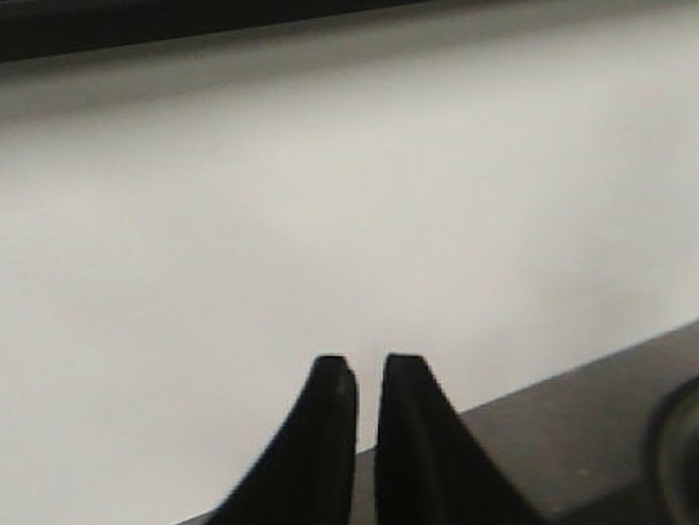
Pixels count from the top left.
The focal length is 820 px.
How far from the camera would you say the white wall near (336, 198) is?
about 44.7 centimeters
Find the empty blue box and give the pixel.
not in frame
